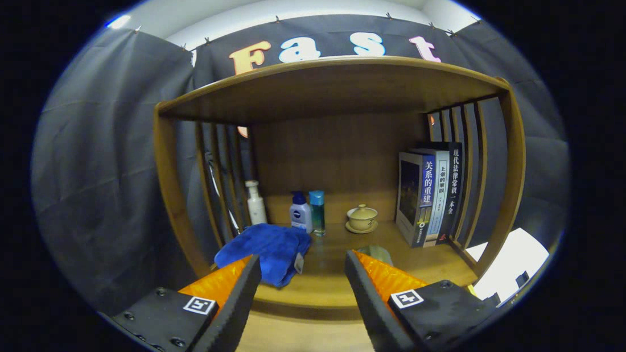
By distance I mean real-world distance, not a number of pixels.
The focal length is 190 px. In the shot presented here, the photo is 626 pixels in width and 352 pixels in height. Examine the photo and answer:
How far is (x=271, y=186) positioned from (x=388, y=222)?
408 mm

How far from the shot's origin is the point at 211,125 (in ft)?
1.218

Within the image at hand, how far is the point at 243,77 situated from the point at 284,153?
0.391 metres

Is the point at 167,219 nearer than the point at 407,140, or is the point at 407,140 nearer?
the point at 407,140

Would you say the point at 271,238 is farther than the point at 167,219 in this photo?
No

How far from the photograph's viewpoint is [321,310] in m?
0.226

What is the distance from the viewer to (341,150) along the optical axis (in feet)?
1.804

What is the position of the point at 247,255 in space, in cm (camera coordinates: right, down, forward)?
(-13.2, 18.6, 33.4)

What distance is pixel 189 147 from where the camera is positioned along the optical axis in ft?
3.061

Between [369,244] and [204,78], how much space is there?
1419 millimetres

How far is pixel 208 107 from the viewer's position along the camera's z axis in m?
0.275

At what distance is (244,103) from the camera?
0.994ft

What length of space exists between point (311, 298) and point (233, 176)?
0.370 meters

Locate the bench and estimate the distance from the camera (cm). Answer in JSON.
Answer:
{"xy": [324, 288], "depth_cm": 28.4}

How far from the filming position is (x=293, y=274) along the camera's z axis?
1.069 ft

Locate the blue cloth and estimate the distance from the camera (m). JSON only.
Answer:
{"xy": [267, 248], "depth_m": 0.348}

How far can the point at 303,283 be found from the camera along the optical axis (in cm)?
30.3

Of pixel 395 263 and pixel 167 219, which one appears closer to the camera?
pixel 395 263

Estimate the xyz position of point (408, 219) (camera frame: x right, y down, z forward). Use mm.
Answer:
(248, 125, 425)
